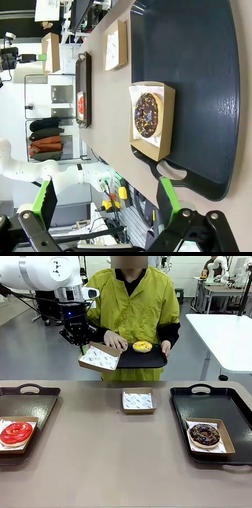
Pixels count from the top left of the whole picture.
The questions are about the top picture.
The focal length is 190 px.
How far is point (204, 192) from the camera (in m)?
0.247
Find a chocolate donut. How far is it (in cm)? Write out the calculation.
Position in the image: (147, 115)
Opposite edges: (148, 93), (148, 137)
Size in the image = 137 - 93 = 44 px
Physical size ≈ 8.9 cm
Depth = focal length × physical size / size in the image = 190 × 8.9 / 44 = 38.4 cm
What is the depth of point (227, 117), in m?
0.227
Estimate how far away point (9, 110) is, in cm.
374.6
